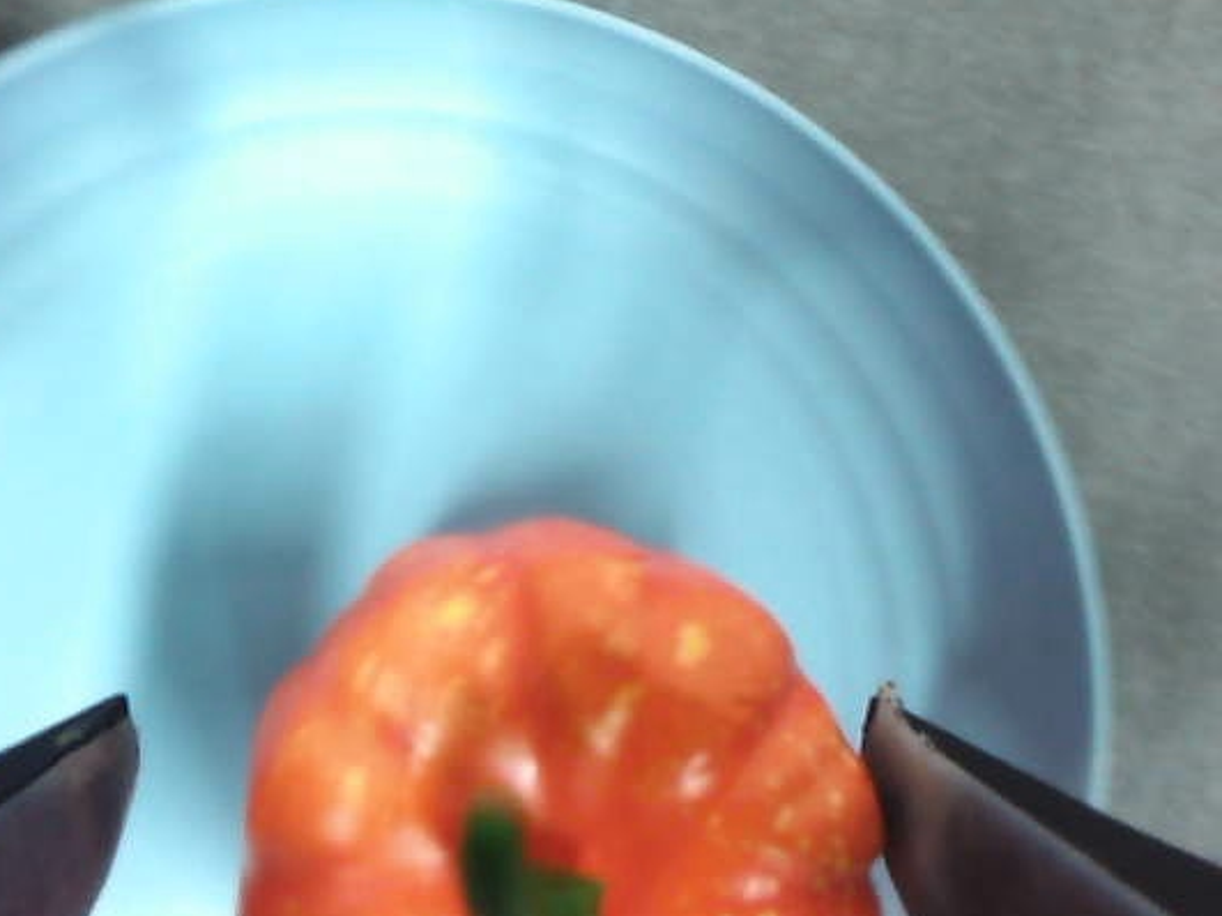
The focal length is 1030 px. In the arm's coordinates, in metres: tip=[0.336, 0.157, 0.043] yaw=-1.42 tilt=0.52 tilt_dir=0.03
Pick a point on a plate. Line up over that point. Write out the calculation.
Plate: pixel (258, 284)
Where the gripper would land: (503, 724)
Offset right in the image ≈ -0.037 m
Offset up in the image ≈ 0.066 m
Image right, in the arm's axes = (cos(yaw), sin(yaw)) = (cos(-1.42), sin(-1.42)) = (0.150, -0.989)
Image up, in the arm's axes = (-sin(yaw), cos(yaw)) = (0.989, 0.150)
Move = offset right × image right + offset up × image up = -0.037 × (0.150, -0.989) + 0.066 × (0.989, 0.150) = (0.060, 0.046) m
Goal = tip + move = (0.336, 0.157) + (0.060, 0.046) = (0.396, 0.203) m
Length of the move = √(0.060² + 0.046²) = 0.076 m
Lined up before the move (within 0.02 m)? 0.076 ≥ 0.02, so no
